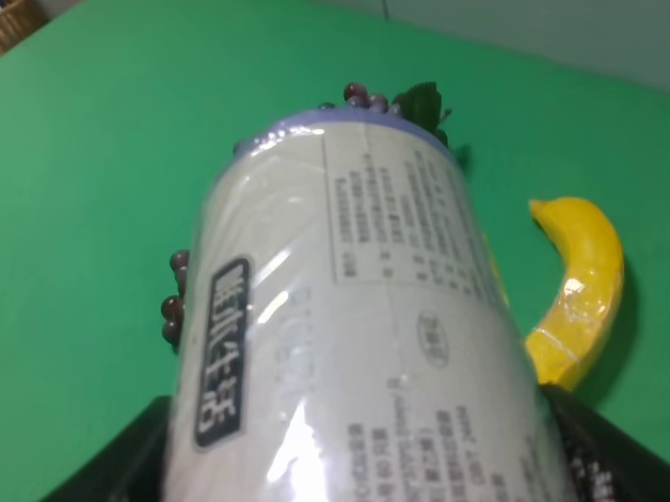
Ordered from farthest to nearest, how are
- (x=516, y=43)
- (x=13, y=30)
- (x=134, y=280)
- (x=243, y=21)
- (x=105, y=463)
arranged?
(x=13, y=30) → (x=243, y=21) → (x=516, y=43) → (x=134, y=280) → (x=105, y=463)

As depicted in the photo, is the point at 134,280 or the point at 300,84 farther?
the point at 300,84

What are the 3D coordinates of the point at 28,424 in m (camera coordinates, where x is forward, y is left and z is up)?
(0.430, 0.201, -0.114)

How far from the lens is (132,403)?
425 millimetres

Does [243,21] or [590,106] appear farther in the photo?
[243,21]

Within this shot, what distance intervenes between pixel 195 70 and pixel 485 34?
285mm

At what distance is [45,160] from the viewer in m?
0.614

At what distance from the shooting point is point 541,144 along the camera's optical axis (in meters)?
0.509

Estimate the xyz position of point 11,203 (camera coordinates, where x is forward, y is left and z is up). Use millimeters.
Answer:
(584, 288, 43)

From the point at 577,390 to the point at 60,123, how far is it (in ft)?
1.749

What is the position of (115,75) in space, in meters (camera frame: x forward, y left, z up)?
(0.684, 0.228, 0.183)

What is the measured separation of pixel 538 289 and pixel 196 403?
0.362 m

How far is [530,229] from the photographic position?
458 mm

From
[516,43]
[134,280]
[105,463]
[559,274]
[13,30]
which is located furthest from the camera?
[13,30]

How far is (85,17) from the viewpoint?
0.771m

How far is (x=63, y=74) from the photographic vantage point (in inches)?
27.66

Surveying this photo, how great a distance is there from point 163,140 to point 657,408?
0.453 metres

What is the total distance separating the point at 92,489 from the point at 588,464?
76 mm

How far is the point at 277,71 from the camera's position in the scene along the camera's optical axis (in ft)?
2.086

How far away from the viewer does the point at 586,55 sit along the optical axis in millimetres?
540

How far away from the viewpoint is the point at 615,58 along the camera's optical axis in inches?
20.68

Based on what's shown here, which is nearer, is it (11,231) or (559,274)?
(559,274)

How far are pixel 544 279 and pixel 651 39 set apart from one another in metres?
0.214
